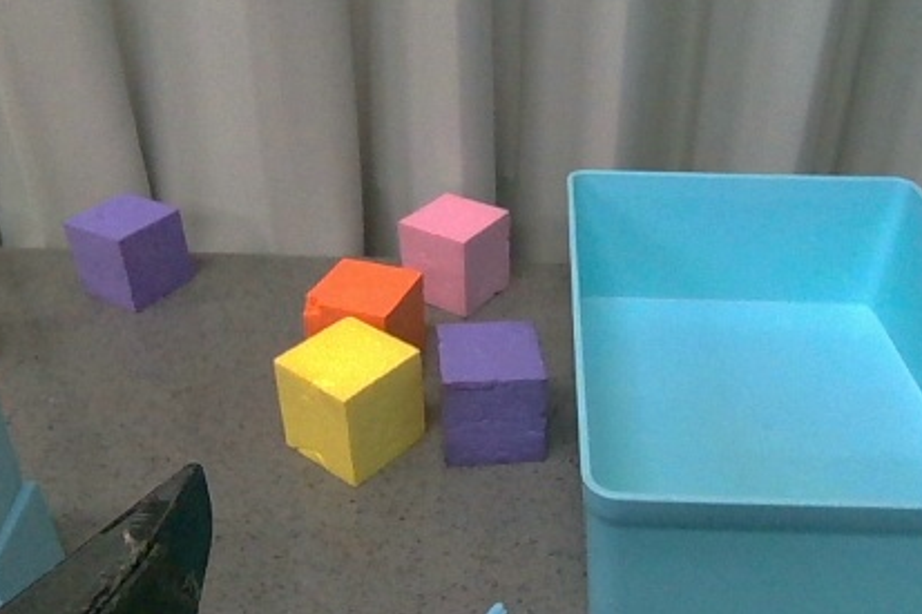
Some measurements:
Need to align with the turquoise bin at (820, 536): what's my horizontal and vertical correction, in inches? Return JSON. Count right and up as positive.
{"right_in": 4.9, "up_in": -7.6}
How far to go forward till I'm level with the turquoise bin, in inches? Return JSON.
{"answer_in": 7.1}
